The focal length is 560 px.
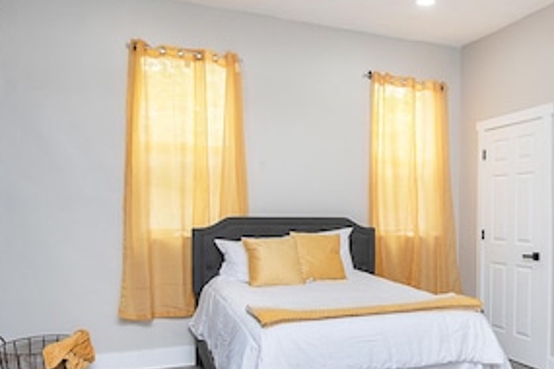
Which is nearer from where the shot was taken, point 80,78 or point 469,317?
point 469,317

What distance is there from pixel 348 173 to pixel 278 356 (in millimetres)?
2721

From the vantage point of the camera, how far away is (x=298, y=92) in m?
4.95

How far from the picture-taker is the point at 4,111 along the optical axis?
4.49 m

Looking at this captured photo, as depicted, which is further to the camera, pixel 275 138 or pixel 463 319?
pixel 275 138

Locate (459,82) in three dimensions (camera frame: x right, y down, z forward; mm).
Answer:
(1823, -1009, 5301)

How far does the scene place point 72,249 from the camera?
450 cm

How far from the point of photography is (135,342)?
4.54 metres

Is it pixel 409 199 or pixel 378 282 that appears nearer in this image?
pixel 378 282

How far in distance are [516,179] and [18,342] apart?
391 centimetres

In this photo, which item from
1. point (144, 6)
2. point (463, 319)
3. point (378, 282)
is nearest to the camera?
point (463, 319)

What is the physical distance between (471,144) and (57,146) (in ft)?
11.3

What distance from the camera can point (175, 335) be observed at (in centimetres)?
461

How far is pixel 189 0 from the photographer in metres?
4.74

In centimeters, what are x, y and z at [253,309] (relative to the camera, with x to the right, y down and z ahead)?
(-9, 62, 278)

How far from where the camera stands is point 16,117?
4499 millimetres

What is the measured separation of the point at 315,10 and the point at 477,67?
161 cm

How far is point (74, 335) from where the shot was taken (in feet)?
13.9

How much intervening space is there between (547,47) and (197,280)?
328 centimetres

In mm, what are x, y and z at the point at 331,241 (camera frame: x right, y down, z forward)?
(454, 455, 4345)

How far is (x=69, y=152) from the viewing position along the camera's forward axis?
4.56m

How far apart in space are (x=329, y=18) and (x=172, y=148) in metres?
1.70

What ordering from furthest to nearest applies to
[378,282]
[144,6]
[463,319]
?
[144,6] > [378,282] > [463,319]
